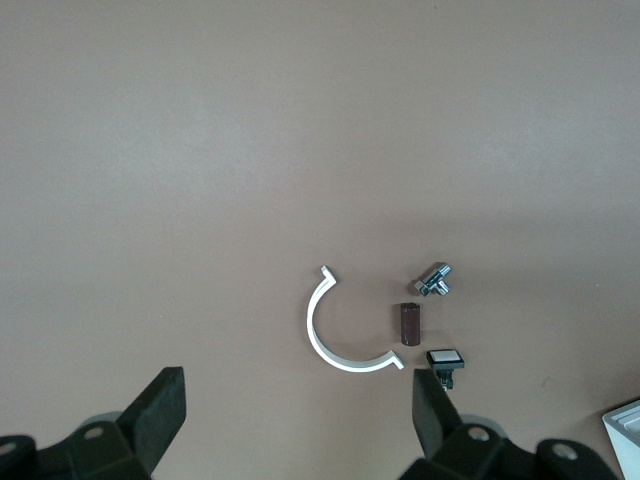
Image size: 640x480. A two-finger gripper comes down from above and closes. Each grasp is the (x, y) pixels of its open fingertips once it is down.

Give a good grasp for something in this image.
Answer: [[433, 373], [464, 350]]

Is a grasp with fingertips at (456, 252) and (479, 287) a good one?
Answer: No

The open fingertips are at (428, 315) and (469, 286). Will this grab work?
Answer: No

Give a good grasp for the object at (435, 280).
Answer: [[424, 267], [446, 296]]

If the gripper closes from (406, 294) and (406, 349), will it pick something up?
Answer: Yes

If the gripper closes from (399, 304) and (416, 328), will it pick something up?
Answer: No

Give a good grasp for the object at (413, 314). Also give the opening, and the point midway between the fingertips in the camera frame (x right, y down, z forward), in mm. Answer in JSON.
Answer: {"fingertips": [[393, 323], [422, 321]], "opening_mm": 46, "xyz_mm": [133, 122, 606]}

